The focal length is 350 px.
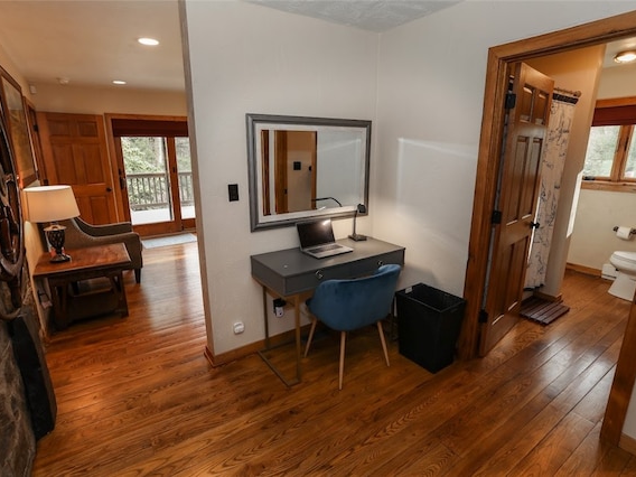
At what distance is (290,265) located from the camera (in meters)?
2.25

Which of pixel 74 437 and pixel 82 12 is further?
pixel 82 12

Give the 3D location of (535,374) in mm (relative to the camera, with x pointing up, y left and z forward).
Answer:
(-927, -1482, 2383)

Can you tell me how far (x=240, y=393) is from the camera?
2207 mm

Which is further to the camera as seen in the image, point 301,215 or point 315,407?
point 301,215

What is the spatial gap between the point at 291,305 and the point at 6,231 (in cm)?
177

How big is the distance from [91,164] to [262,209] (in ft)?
13.2

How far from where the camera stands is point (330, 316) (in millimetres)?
2170

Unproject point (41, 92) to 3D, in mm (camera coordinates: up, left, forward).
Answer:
(1940, 3668, 4604)

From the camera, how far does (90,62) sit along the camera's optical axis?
349 cm

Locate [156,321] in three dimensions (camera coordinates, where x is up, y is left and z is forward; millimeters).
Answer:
(-754, 1462, 3136)

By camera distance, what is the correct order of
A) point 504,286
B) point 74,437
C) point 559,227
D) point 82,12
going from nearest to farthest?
point 74,437, point 82,12, point 504,286, point 559,227

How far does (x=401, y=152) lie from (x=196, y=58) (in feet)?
5.11

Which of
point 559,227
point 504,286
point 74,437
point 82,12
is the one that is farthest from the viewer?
point 559,227

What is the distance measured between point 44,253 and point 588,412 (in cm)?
444

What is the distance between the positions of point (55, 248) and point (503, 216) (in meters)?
3.56

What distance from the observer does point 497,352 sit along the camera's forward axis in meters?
2.64

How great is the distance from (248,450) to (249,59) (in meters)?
2.23

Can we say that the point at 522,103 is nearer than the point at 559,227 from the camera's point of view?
Yes

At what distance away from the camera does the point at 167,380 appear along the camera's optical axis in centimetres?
233

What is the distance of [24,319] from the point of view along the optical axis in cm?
169

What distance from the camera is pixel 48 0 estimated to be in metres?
2.05

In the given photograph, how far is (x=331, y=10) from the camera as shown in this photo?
2.23 m
